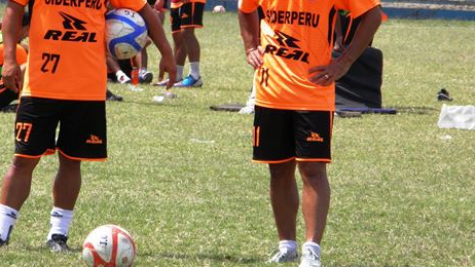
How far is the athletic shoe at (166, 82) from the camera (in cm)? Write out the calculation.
Edges: (155, 82), (180, 82)
Physical size across the view ≈ 23.9 cm
Apparent size = 180 - 155 = 25 px
Focal length ≈ 6020 px
Distance from the camera = focal length × physical size / apparent size = 6020 × 23.9 / 25 = 5755.1 cm
